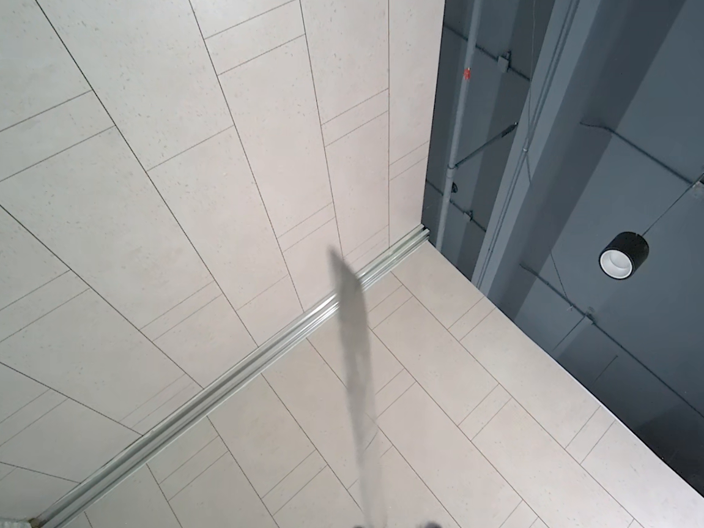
[request] Depth reading at the point at 4,521? Use a full sentence.
[reply] The camera sees the point at 4,521 at a depth of 0.672 metres.
[request] What distance is there between the point at 219,62 and the point at 0,153? Use a full sentence.
[reply] The direct distance between the point at 219,62 and the point at 0,153 works out to 0.224 metres.
[request] Let me check the distance from the point at 430,372 to the point at 361,84. Reply in plain English.
[reply] Straight-line distance, the point at 430,372 to the point at 361,84: 0.521 metres.
[request] Say the depth of the point at 430,372. Use a full sentence.
[reply] Relative to the camera, the point at 430,372 sits at a depth of 0.832 metres.
[request] Camera distance of the point at 361,84? Use a full sentence.
[reply] From the lens, the point at 361,84 is about 0.645 metres away.
[request] Need to know the nearer one: the point at 631,498 or the point at 219,62. Use a full sentence.
[reply] Between the point at 631,498 and the point at 219,62, the one that comes first in depth is the point at 219,62.
